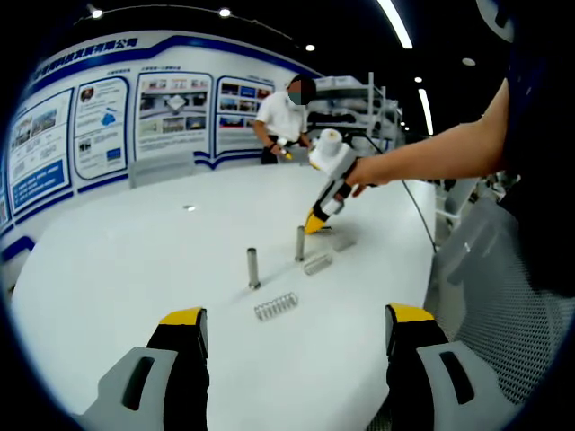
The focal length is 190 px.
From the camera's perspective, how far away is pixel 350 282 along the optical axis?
258mm

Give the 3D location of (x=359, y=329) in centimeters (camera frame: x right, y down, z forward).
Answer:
(7.6, 12.3, 18.1)

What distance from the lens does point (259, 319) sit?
192 millimetres

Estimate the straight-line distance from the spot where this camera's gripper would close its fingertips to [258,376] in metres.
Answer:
0.090

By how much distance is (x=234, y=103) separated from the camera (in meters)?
2.069

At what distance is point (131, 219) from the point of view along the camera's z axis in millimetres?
402

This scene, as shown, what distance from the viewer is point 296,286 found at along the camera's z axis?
0.247 m

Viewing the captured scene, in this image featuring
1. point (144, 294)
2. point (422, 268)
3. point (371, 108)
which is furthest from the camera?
point (371, 108)

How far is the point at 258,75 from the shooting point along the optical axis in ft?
6.931

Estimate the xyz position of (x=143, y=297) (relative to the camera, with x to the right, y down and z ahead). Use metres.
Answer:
(-0.204, 0.106, 0.186)

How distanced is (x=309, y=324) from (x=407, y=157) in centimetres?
28.0

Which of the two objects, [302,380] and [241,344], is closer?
[302,380]

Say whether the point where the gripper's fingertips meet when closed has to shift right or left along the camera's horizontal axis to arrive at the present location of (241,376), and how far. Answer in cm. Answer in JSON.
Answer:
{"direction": "left", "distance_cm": 5.0}

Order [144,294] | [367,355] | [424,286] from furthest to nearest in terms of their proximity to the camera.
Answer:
[424,286]
[144,294]
[367,355]

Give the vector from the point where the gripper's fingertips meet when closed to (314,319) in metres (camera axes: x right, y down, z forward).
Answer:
(0.021, 0.055, 0.082)

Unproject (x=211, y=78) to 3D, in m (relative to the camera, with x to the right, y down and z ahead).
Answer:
(-0.981, -1.720, 1.680)

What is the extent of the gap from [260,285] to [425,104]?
5.280 metres

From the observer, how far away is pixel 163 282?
222 millimetres

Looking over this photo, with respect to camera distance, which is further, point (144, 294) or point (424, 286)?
point (424, 286)

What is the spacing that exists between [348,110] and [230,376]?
2.925 m

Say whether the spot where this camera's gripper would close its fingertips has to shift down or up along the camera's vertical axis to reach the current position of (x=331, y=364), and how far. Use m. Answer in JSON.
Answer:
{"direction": "down", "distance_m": 0.079}

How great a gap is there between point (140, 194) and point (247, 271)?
2.406 ft

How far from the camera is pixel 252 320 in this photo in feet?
0.624

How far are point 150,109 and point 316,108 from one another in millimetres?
2635

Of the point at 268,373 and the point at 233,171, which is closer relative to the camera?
the point at 268,373

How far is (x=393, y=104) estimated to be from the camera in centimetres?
246.1
